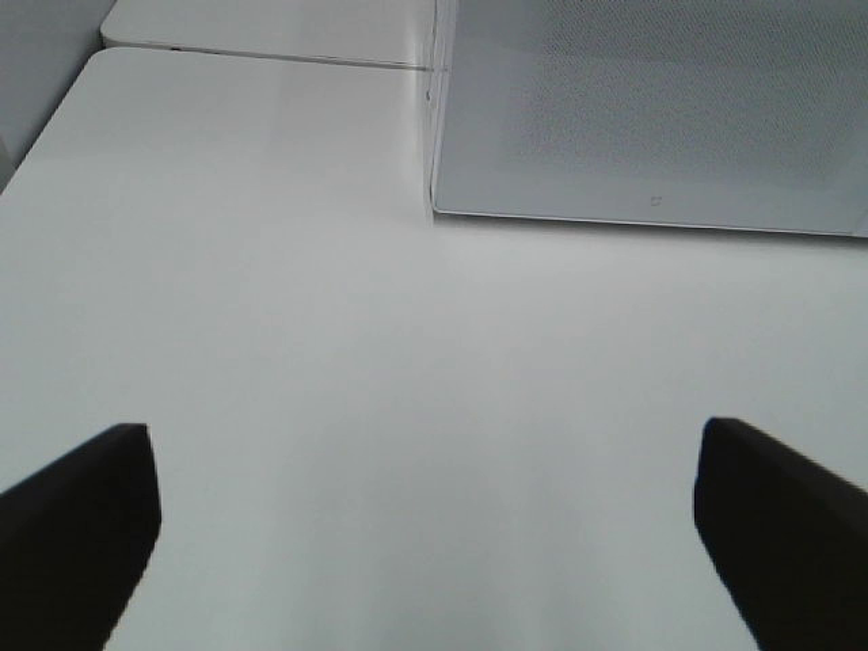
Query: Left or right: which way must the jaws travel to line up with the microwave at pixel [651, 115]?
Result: right
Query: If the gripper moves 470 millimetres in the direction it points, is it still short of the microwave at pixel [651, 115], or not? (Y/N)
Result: N
